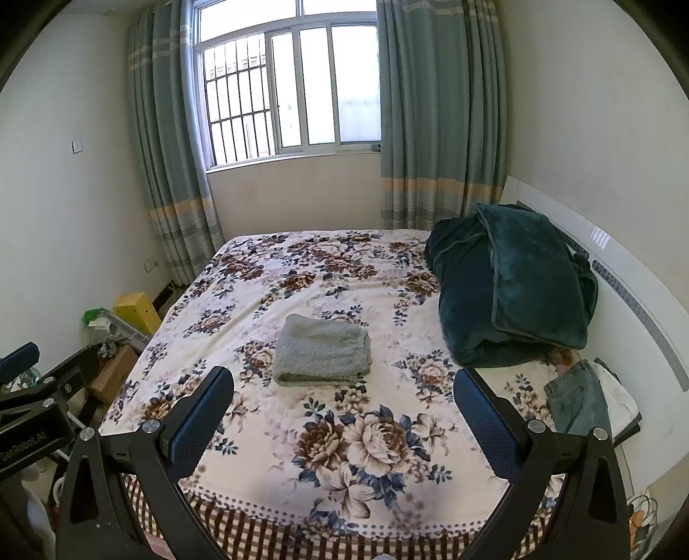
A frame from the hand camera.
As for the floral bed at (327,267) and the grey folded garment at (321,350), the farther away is the floral bed.
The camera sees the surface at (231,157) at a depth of 1.91 metres.
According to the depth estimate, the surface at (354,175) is 1.70 metres from the camera.
